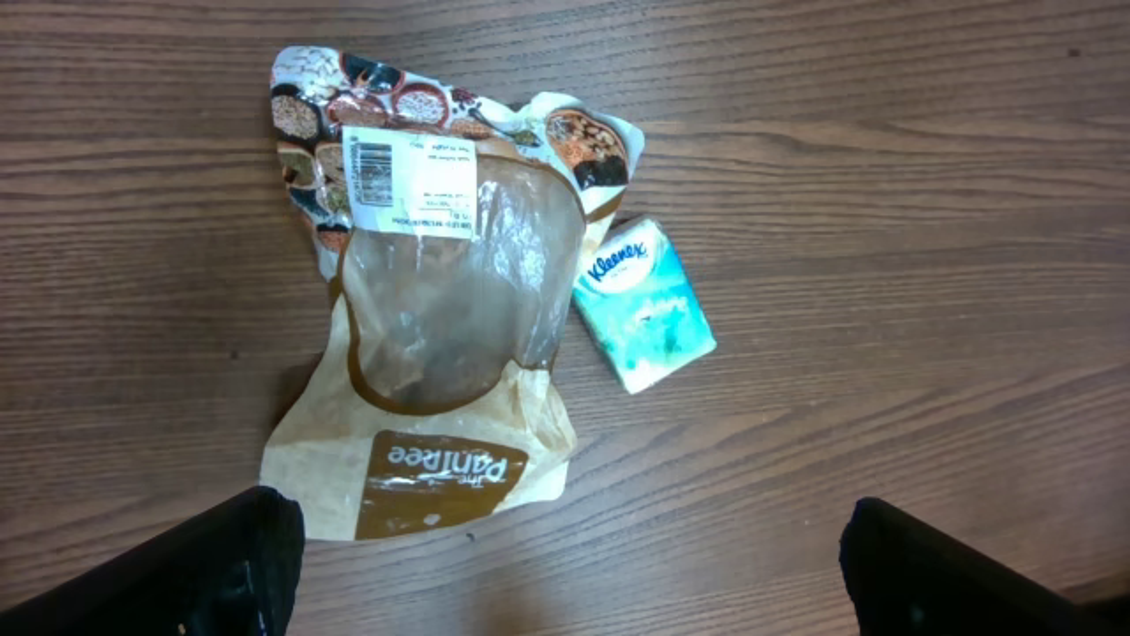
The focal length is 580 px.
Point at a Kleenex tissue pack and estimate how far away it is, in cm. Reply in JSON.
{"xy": [632, 294], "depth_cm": 27.4}
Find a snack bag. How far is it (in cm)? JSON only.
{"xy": [456, 193], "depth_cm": 22.1}
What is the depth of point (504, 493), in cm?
28.0
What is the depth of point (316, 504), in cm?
25.9
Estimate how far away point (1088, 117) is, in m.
0.34
